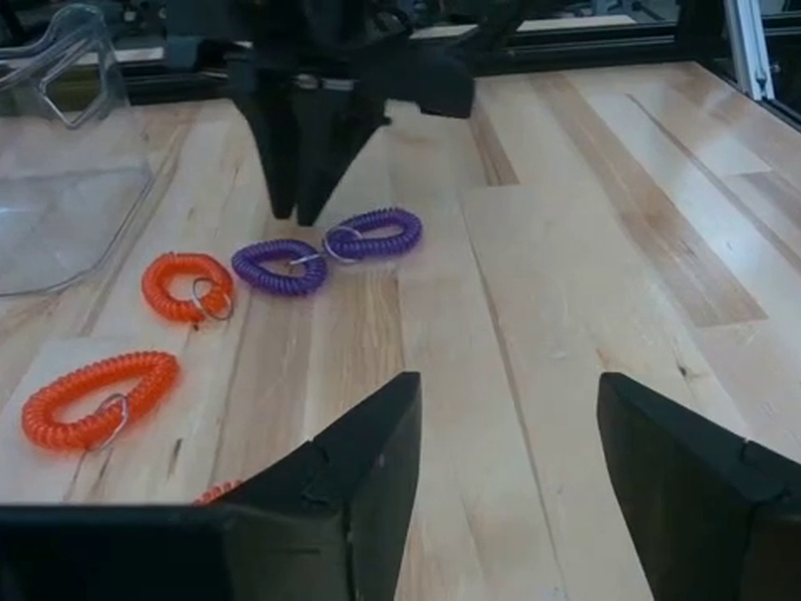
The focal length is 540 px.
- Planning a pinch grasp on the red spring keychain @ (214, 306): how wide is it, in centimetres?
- 4.7 centimetres
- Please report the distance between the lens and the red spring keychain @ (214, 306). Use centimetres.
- 27.5 centimetres
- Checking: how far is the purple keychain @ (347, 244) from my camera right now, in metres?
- 0.310 metres
